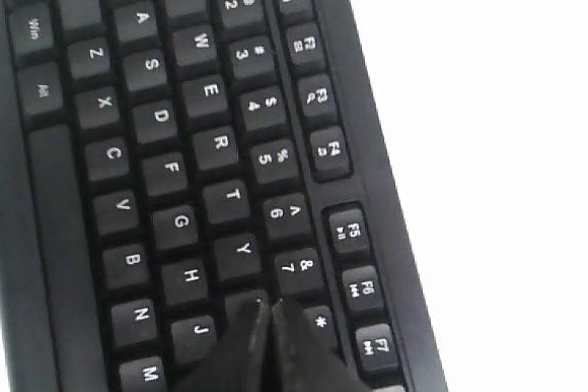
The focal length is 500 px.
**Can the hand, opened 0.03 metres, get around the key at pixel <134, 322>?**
yes

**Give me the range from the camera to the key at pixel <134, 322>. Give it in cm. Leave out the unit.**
16.5

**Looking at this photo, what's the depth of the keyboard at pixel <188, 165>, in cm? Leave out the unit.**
17.2

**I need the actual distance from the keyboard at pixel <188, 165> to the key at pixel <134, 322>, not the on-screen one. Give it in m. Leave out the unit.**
0.056

